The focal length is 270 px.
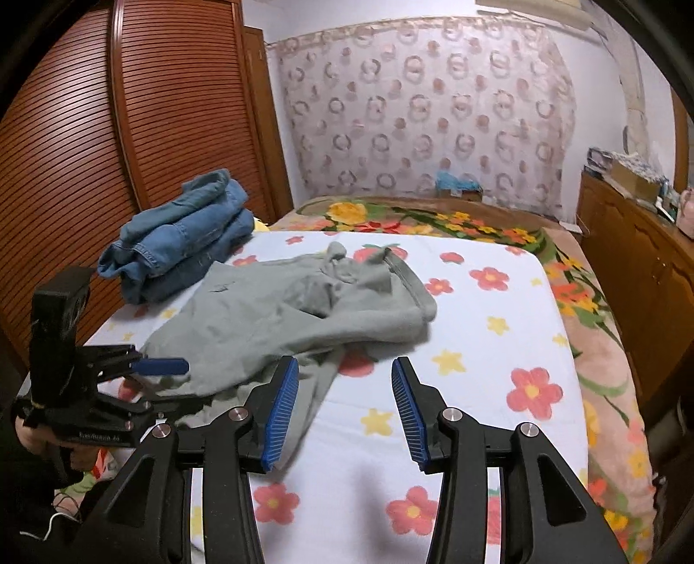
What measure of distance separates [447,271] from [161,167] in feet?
3.303

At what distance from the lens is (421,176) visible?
1.932m

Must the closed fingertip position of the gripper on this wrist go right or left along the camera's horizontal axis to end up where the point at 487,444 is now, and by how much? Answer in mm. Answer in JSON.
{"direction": "right", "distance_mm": 43}

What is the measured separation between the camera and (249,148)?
3.848 feet

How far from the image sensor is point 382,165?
2.002 metres

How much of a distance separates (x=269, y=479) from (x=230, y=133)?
1.335 metres

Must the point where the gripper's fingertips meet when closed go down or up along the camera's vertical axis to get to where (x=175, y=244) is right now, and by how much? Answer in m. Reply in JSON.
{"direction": "up", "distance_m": 0.113}

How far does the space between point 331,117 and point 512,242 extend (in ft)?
5.713

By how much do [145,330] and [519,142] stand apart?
7.359 ft

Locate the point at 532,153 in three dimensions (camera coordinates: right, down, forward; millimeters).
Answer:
(1366, -1041, 1433)

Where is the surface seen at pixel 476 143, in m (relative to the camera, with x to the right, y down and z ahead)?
(0.961, -1.121, 1.606)

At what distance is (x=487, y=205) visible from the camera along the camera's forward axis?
127.5 centimetres

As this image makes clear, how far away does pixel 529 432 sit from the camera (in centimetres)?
6.4

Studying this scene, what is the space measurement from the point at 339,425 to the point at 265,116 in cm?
166.1

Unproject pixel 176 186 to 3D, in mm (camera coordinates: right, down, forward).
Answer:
(-650, -423, 847)

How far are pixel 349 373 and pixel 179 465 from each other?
22.4cm

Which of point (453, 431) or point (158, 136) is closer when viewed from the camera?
point (453, 431)

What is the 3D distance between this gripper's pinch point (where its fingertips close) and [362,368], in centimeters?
15.5

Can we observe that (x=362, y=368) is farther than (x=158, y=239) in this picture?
No

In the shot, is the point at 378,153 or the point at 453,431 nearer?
the point at 453,431

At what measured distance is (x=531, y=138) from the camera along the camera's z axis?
1.375m

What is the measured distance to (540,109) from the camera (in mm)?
1205

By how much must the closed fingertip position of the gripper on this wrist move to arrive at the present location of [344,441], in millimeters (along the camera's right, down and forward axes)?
(-2, 91, 88)

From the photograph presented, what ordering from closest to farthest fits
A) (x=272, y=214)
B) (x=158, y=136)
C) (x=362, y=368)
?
(x=362, y=368) → (x=158, y=136) → (x=272, y=214)

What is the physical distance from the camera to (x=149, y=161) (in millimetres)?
698

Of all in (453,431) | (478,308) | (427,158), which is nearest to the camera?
(453,431)

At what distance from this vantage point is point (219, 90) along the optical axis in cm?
88.0
